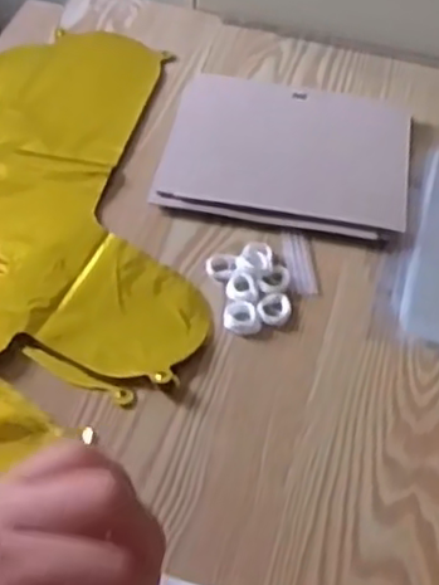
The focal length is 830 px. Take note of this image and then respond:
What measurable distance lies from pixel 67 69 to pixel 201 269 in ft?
0.951

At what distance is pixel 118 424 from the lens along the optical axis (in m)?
0.582

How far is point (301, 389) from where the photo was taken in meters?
0.608

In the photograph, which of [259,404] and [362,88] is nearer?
[259,404]

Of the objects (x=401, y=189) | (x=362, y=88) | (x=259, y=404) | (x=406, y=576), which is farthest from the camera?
(x=362, y=88)

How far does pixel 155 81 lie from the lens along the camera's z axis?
0.820 m

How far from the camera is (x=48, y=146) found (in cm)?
74.2

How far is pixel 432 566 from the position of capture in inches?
20.93

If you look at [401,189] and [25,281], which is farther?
[401,189]

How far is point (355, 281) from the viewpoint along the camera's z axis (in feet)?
2.212

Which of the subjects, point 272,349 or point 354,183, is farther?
point 354,183

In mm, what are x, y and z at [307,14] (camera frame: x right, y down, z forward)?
(92, -291, 865)

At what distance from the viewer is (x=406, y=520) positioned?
0.552m

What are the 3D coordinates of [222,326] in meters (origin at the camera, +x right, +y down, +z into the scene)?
(0.002, 0.026, 0.638)

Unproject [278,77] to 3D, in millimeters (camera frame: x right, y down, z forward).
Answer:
(59, -218, 835)

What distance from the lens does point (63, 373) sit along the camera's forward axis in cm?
60.7

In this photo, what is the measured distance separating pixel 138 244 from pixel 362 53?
0.366 m

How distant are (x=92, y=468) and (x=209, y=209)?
48.7cm

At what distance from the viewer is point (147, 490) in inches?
21.71

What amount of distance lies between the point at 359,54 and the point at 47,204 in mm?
390

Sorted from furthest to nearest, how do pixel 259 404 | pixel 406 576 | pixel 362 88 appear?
pixel 362 88 > pixel 259 404 > pixel 406 576

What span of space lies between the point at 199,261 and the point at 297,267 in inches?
3.15

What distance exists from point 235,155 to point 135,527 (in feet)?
1.786
